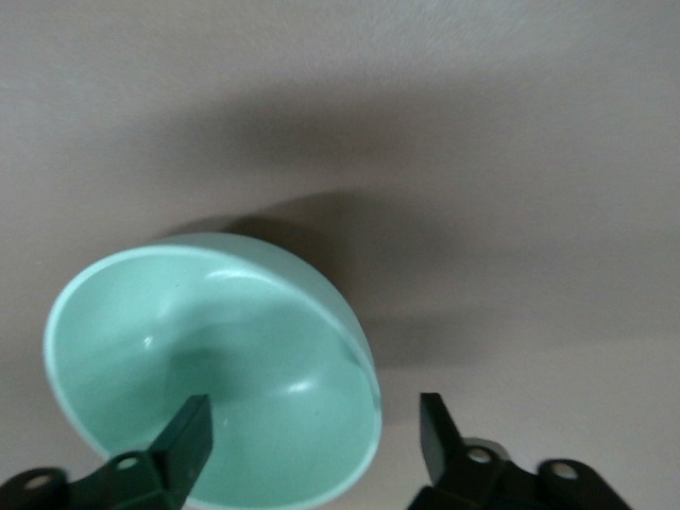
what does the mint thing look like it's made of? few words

smooth, glossy plastic, by the look

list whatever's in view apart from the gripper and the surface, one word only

bowl

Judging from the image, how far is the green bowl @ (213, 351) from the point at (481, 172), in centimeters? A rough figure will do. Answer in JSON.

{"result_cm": 15}

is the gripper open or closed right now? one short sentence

The gripper is open.

